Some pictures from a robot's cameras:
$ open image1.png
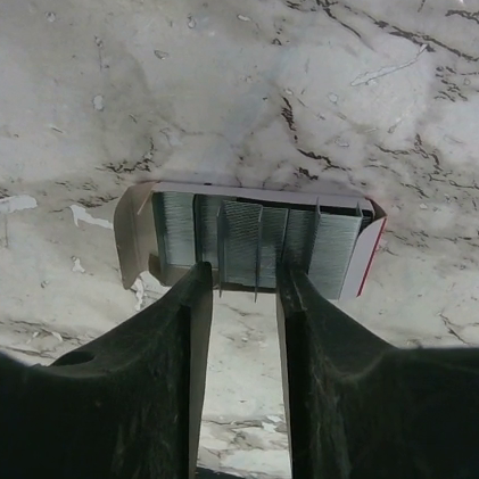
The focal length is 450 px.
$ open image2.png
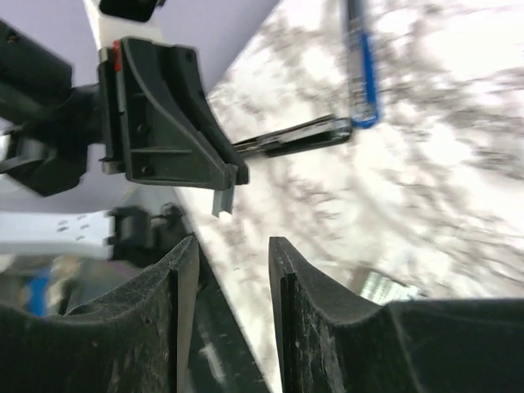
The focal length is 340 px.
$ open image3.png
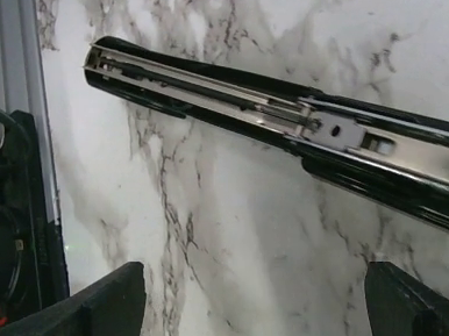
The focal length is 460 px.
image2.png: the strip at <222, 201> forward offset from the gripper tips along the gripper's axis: 7 centimeters
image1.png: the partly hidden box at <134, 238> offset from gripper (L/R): 3 centimeters to the left
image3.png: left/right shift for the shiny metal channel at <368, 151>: 4 centimeters to the right
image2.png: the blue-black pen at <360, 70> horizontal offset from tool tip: 16 centimeters to the right
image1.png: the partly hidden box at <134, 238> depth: 14 centimeters
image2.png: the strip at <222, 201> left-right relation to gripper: Left
